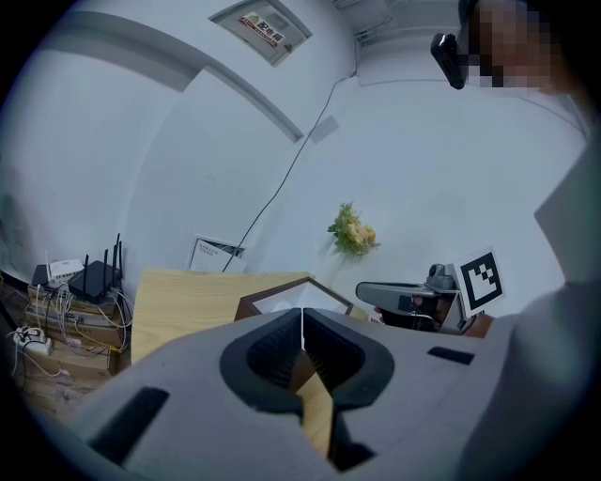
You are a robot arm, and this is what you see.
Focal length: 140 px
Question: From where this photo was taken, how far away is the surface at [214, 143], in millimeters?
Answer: 523 mm

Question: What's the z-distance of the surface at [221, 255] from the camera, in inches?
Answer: 26.6 in

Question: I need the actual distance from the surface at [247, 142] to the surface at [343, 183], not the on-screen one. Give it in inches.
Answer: 21.0 in

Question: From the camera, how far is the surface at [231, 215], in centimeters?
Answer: 73.1 cm

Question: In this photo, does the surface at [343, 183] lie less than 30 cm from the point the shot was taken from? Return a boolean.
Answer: false

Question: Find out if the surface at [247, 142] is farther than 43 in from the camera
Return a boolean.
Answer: false

